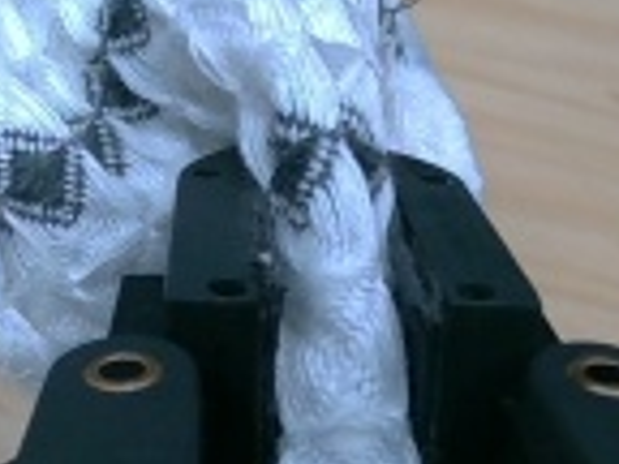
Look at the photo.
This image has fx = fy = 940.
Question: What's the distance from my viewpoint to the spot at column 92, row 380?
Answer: 7.0 cm.

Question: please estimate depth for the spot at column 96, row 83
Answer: 10.1 cm.

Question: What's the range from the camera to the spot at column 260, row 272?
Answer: 8.2 cm.

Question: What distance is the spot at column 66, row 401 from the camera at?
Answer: 6.7 cm.

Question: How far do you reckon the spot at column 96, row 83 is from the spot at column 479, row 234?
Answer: 4.4 cm.

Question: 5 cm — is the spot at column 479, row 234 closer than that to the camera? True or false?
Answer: False.

